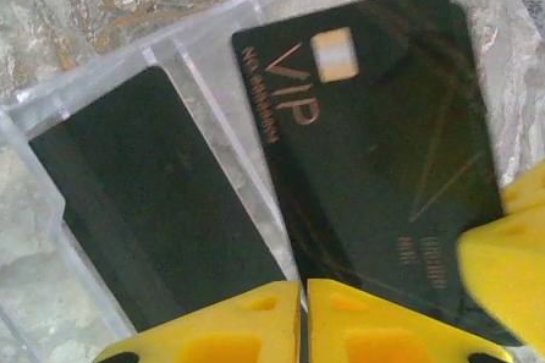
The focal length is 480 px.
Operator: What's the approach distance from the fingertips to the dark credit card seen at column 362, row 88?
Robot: ~3.2 centimeters.
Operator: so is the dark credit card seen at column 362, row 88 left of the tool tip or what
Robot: No.
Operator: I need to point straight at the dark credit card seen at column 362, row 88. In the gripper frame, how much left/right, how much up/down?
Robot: Right by 1.3 centimeters, up by 3.3 centimeters.
